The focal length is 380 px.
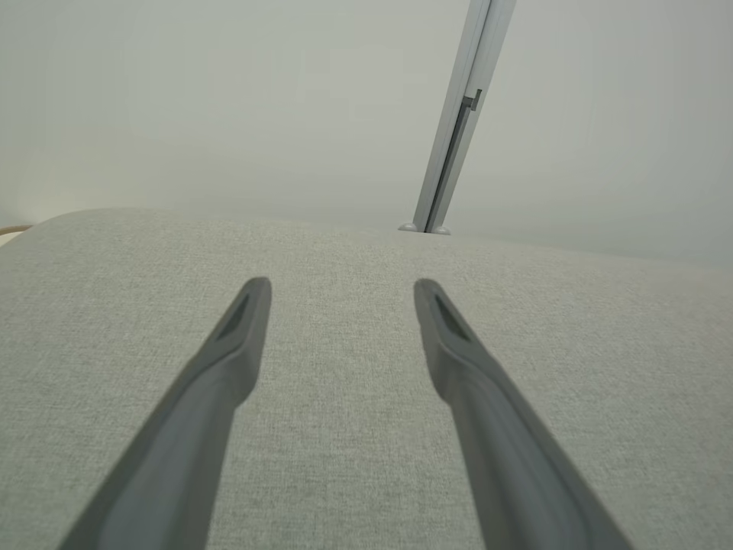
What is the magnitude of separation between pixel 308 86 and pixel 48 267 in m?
0.472

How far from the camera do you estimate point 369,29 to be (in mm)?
570

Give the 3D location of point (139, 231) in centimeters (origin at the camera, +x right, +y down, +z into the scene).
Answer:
(-23.3, -4.5, 37.2)

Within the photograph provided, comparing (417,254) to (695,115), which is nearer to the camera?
(417,254)

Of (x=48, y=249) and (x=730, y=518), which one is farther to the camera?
(x=48, y=249)

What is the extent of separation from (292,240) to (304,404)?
0.685ft

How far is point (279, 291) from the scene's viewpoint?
1.011 ft

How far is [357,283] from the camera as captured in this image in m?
0.335

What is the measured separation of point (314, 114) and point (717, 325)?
24.05 inches

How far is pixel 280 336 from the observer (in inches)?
10.51

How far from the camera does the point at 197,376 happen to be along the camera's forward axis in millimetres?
71

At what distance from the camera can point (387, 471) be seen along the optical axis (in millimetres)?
201

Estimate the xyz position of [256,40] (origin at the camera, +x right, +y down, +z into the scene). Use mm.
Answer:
(-175, -373, 569)

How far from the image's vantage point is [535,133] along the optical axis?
0.679 metres

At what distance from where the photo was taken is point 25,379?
21.1 cm

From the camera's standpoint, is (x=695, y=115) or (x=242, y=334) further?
(x=695, y=115)

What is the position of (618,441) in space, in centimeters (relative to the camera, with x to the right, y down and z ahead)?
(15.7, 10.4, 23.7)

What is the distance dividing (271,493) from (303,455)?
0.95 inches

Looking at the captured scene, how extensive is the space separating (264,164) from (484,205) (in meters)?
0.439

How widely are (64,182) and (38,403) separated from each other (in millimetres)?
677

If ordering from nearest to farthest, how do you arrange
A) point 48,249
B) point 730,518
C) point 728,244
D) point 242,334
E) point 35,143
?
point 242,334 < point 730,518 < point 48,249 < point 35,143 < point 728,244

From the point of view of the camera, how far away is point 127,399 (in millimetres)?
210

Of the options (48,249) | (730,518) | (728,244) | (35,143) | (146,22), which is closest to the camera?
(730,518)
